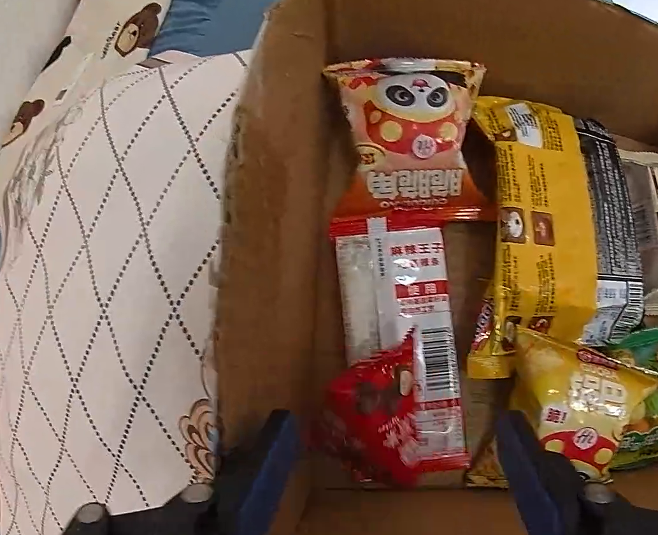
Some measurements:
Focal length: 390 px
> the yellow pack at pixel (539, 237) or the quilted cover at pixel (93, 275) nearer to camera
That's the yellow pack.
> depth from camera for the panda pack at pixel (411, 135)
I need it in centimetres.
It's roughly 17.6 centimetres from the lens.
> How far does the yellow pack at pixel (539, 237) sit from the quilted cover at pixel (93, 275)? I need it in centimetres.
Best guess: 28.2 centimetres.
> Distance of the blurred red triangular pack at pixel (373, 422) from camera < 10 centimetres? (yes/no)
no
> How far into the scene is the spot at pixel (407, 231), counting from the camera? I need it in centimetres.
19.8 centimetres.
> Tell me the distance from the viewpoint to the spot at pixel (454, 115). I need it in centimetres.
17.4 centimetres or so.
> What is the distance between the panda pack at pixel (411, 135) and the blurred red triangular pack at pixel (373, 422), measured point to point? I need it in centimetres.
That's roughly 13.8 centimetres.
